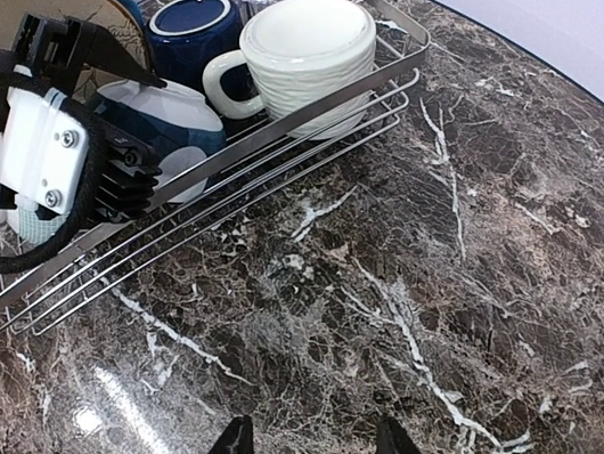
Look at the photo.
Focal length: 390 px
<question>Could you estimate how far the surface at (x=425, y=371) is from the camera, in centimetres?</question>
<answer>25.3 cm.</answer>
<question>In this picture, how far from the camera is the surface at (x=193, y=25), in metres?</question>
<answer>0.275 m.</answer>
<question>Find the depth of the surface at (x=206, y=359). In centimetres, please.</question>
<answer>27.3 cm.</answer>
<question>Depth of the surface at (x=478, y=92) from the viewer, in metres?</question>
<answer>0.360 m.</answer>
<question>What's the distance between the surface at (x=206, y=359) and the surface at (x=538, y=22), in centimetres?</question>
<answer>50.7 cm.</answer>
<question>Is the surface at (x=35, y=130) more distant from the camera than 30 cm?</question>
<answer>No.</answer>
